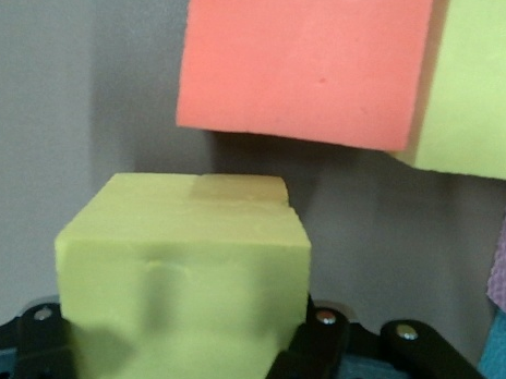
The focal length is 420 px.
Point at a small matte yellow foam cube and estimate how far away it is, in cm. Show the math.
Position in the image: (183, 268)
Endpoints: (58, 279), (308, 279)
Span in the image = 308 - 58 = 250 px
Real span ≈ 6.2 cm
Depth = focal length × real span / span in the image = 420 × 6.2 / 250 = 10.4 cm
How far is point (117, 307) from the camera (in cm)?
10.5
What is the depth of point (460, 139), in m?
0.109
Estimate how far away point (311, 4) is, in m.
0.107
